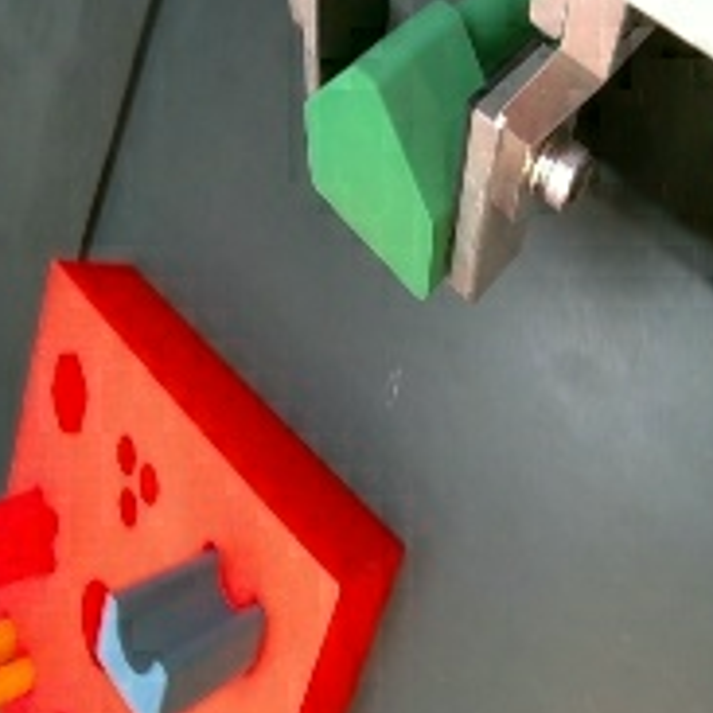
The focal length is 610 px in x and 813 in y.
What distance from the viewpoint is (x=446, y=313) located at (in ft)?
0.86

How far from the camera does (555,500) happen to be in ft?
0.79

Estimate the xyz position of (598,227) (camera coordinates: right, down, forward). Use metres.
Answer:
(0.091, -0.036, 0.225)

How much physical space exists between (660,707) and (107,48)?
0.38 meters

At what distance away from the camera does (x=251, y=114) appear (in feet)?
1.06

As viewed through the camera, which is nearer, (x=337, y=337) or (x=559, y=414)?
(x=559, y=414)

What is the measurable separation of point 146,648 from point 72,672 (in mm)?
142

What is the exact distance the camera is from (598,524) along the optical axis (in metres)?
0.23

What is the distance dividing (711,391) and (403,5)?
17.4 centimetres

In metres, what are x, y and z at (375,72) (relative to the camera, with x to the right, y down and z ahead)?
(0.004, -0.045, 0.125)

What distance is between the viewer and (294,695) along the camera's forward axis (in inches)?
10.06

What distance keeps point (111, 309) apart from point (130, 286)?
35 millimetres

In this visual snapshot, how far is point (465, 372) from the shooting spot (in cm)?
26.0

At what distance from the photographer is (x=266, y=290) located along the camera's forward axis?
12.72 inches

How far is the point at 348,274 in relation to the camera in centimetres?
29.2

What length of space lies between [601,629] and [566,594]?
0.01m

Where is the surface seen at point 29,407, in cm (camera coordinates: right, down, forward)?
(-19.7, 2.3, 37.1)

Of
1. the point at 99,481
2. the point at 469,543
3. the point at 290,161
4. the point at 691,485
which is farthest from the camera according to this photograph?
the point at 99,481

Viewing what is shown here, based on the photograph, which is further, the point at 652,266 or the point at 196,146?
the point at 196,146

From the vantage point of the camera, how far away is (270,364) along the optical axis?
324mm

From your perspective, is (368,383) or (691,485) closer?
(691,485)

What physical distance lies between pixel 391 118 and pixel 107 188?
327mm

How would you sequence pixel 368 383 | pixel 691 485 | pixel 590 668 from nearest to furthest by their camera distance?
pixel 691 485 < pixel 590 668 < pixel 368 383
